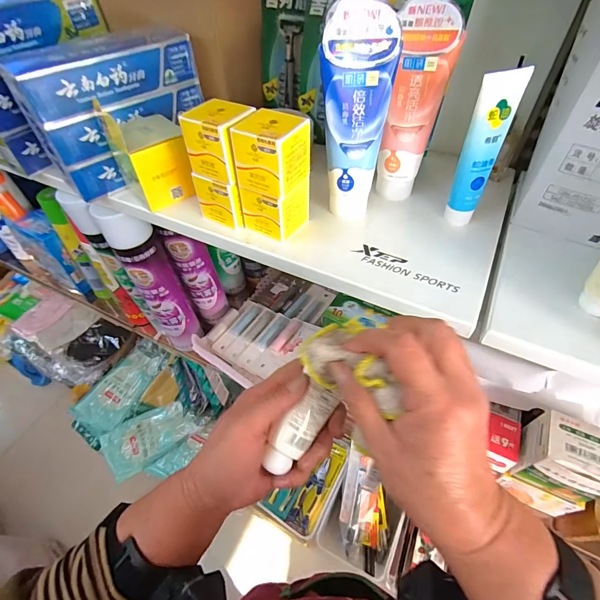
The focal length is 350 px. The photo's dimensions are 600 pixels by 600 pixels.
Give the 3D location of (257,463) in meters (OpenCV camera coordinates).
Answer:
(-0.033, 0.125, 0.270)

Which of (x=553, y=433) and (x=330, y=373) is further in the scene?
(x=553, y=433)

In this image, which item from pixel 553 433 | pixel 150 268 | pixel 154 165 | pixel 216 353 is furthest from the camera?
pixel 216 353

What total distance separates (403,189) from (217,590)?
409 mm

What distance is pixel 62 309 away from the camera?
1.232m

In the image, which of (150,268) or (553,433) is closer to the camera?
(553,433)

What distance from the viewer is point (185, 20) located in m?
0.471

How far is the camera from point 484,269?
0.339m

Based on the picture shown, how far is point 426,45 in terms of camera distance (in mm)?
311

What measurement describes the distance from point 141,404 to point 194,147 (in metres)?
1.003

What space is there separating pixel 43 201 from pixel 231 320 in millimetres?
395

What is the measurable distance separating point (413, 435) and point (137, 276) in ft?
1.552

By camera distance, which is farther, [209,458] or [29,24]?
[29,24]

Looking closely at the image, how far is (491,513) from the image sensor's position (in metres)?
0.203

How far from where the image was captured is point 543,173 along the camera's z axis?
0.329 m

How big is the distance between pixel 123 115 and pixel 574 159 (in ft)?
1.487

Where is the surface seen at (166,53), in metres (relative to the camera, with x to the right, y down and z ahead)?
(-0.149, -0.276, 0.394)

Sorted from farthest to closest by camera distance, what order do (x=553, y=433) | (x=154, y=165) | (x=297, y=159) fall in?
(x=553, y=433) → (x=154, y=165) → (x=297, y=159)

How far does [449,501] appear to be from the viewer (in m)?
0.196

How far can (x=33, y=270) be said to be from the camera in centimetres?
90.8

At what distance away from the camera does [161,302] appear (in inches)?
23.20

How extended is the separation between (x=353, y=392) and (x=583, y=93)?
298mm

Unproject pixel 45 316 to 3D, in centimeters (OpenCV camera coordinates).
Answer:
(-88.7, 5.8, 122.6)
